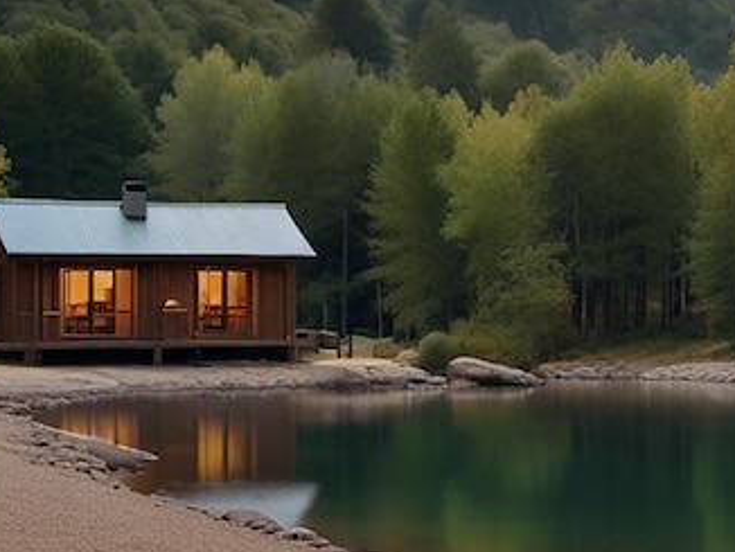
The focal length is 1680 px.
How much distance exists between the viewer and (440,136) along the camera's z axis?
55973 millimetres

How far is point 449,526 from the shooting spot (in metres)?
19.2

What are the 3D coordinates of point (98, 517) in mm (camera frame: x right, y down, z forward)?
(-2502, 2246, 16008)

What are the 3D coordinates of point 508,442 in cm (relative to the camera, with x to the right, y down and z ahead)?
(244, 289, 2920)

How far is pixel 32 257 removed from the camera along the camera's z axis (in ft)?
148

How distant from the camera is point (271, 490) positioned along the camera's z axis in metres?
22.6

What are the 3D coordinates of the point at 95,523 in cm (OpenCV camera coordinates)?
(-242, 222, 1538)

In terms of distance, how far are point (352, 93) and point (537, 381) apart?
22144mm

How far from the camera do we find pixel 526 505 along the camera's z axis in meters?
21.1

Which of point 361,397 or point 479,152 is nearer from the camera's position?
point 361,397

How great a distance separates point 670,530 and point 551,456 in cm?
783

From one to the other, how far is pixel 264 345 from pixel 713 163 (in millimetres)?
15696

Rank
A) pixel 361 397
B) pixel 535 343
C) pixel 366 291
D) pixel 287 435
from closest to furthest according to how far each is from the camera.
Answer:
pixel 287 435 → pixel 361 397 → pixel 535 343 → pixel 366 291

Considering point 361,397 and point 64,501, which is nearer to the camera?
point 64,501

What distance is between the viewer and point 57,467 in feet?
70.6

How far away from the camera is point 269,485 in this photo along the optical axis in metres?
23.1

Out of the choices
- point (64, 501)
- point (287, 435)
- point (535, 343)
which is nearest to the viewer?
point (64, 501)

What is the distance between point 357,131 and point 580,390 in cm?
2232

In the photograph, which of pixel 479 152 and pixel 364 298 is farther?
pixel 364 298

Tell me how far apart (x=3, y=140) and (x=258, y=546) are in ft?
167

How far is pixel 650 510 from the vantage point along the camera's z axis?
20.7 m

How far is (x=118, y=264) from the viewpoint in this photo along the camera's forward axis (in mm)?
46214

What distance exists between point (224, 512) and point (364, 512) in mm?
2009
